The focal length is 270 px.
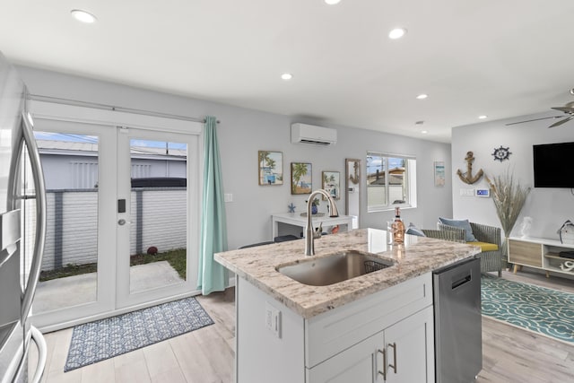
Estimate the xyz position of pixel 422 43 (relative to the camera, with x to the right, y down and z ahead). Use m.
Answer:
(1.05, -1.15, 2.08)

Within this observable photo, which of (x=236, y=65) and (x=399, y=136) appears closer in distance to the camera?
(x=236, y=65)

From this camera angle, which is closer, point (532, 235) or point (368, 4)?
point (368, 4)

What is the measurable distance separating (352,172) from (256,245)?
3009mm

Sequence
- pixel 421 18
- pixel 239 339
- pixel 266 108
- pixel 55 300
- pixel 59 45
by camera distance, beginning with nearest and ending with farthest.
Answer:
1. pixel 239 339
2. pixel 421 18
3. pixel 59 45
4. pixel 55 300
5. pixel 266 108

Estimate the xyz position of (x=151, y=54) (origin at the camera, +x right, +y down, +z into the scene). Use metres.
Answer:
(-1.13, -1.14, 2.23)

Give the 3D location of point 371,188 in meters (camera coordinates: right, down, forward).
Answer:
(1.73, -0.05, 5.45)

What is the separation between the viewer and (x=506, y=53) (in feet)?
7.39

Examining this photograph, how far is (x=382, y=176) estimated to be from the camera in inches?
224

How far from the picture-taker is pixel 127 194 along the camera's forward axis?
9.57ft

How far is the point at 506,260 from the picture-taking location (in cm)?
428

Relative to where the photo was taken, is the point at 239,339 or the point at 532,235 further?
the point at 532,235

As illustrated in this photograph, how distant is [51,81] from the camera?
99.1 inches

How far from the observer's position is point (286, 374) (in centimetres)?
105

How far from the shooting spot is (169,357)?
213 centimetres

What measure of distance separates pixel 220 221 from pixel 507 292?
3.63 m

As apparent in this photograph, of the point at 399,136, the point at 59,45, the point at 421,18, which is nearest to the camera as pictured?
the point at 421,18

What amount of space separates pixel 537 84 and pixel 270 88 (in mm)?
2953

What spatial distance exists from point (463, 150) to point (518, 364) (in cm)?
389

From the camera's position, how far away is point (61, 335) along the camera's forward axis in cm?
245

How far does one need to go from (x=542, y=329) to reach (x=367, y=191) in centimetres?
320

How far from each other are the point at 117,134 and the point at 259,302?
257 centimetres

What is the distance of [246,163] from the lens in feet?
12.2
